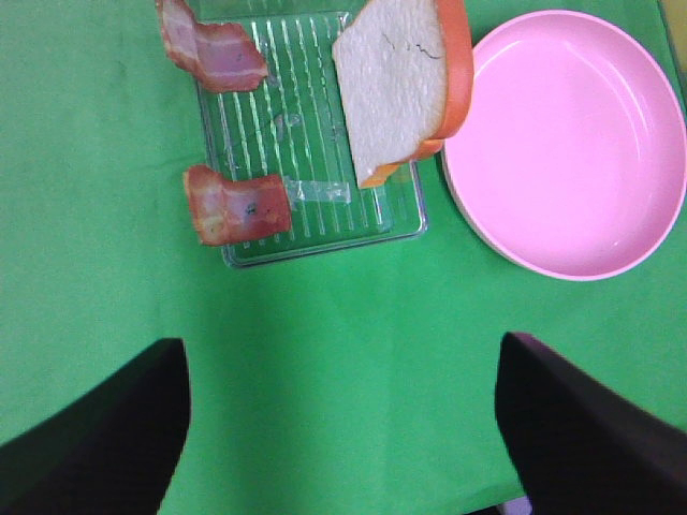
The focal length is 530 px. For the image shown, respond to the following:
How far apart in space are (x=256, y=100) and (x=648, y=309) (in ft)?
1.169

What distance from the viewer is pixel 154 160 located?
35.6cm

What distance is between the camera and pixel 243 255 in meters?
0.362

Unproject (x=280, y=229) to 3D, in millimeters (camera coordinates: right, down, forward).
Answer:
(-42, -3, 364)

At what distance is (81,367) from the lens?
0.333m

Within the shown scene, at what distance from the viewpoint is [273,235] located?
1.209ft

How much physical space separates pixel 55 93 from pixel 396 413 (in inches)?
12.43

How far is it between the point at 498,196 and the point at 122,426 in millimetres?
363

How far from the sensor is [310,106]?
15.18 inches

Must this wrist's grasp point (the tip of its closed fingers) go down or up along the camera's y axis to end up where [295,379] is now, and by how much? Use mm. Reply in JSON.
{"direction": "down", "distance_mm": 68}

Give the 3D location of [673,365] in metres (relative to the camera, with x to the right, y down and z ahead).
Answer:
(0.274, 0.109, 0.442)

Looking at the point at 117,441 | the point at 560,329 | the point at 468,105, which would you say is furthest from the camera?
the point at 560,329

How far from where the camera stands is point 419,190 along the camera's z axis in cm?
35.5

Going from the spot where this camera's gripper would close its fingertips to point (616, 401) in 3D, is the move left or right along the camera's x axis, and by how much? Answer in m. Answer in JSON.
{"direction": "right", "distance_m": 0.045}

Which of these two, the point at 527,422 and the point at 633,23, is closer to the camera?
the point at 527,422

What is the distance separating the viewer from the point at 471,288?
403 mm

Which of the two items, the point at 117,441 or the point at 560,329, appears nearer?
the point at 117,441

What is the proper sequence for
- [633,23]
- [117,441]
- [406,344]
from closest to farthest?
[117,441], [406,344], [633,23]

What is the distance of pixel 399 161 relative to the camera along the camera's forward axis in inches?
12.68

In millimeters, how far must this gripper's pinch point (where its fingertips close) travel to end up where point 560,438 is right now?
48

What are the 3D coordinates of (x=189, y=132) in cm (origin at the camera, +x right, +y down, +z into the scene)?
(-10.4, -6.9, 36.3)

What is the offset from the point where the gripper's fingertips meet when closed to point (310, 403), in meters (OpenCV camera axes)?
(-0.021, 0.086, 0.245)

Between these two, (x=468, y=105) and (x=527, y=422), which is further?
(x=468, y=105)

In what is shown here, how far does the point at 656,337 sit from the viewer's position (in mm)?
440

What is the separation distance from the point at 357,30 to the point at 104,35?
169 millimetres

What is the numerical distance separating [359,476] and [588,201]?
0.905 ft
